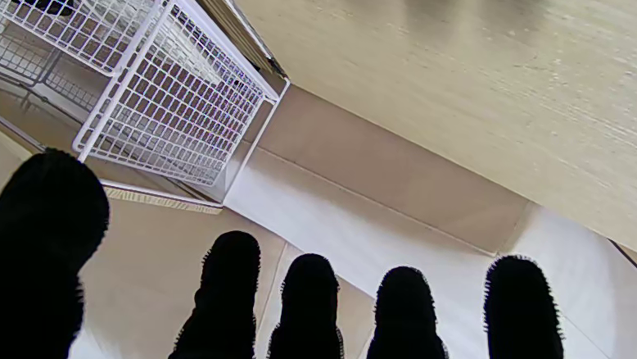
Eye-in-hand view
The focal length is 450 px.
How far is the point at (155,260) to the point at (164,219), in mm?
50 mm
How far is the point at (98,289) to the point at (455,228), in mm?
414 mm
How far is the point at (382,76) to the point at (491,103), in mm?
72 mm
Depth of the point at (164,219) from the viewer, in mm?
534 mm
Is the distance from the camera to the point at (382,76) smaller than the distance from the camera to the point at (455,228)?
yes
Depth check: is the point at (155,260) in front of the point at (491,103) from the camera's point of view?
no
How far back from the lens is the point at (98,289), in mm?
515 mm
How far does the camera sit from the point at (146,283), in mm?
519 mm
